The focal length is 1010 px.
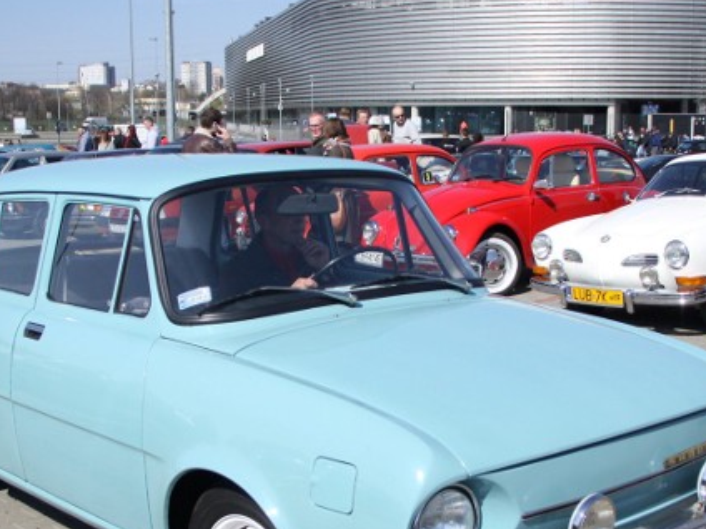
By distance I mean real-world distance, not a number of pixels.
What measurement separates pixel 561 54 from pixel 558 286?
237 feet

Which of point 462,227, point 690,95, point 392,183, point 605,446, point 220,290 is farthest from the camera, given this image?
point 690,95

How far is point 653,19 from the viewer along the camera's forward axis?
255 ft

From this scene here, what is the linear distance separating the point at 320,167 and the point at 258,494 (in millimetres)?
1735

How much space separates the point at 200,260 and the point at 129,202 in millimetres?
418

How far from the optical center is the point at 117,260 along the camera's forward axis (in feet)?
13.3

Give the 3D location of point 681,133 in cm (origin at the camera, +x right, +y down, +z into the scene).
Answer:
(2180, -866, 6694)

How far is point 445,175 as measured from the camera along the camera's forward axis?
529 inches

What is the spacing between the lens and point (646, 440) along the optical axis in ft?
10.6

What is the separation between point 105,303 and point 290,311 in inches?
30.7

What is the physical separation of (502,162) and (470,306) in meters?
8.14

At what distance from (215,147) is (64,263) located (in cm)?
600

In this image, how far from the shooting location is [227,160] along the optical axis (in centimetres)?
446

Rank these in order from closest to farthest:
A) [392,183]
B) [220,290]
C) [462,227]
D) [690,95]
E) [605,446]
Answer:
1. [605,446]
2. [220,290]
3. [392,183]
4. [462,227]
5. [690,95]

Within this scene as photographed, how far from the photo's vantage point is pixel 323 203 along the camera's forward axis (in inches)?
169

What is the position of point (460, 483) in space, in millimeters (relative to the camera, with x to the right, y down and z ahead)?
(302, 615, 2821)

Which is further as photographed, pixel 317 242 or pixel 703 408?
pixel 317 242

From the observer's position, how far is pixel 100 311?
407 centimetres

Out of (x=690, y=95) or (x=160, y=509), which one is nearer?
(x=160, y=509)

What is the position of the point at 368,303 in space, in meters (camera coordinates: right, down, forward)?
(0.06, 0.16, 4.05)

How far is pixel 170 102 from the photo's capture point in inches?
947

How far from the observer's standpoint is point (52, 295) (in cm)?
437

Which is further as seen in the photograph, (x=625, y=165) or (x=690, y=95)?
(x=690, y=95)
